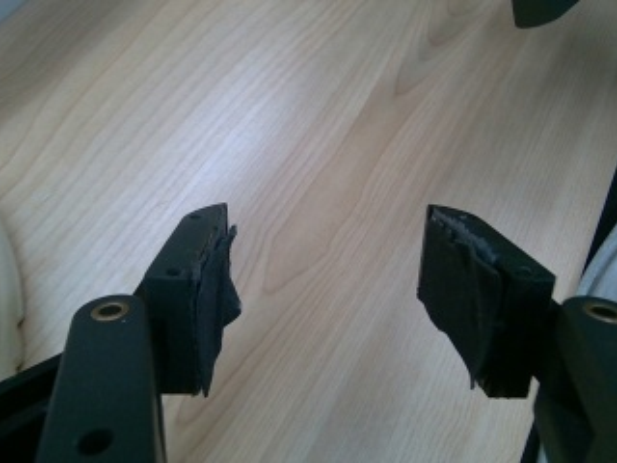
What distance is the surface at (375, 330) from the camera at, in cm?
18.0
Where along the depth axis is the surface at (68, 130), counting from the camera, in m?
0.174
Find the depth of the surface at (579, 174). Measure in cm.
23.9
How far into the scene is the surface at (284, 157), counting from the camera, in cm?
19.6
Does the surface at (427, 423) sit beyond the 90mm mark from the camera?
Yes
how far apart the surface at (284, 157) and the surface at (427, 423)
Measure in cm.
13.0
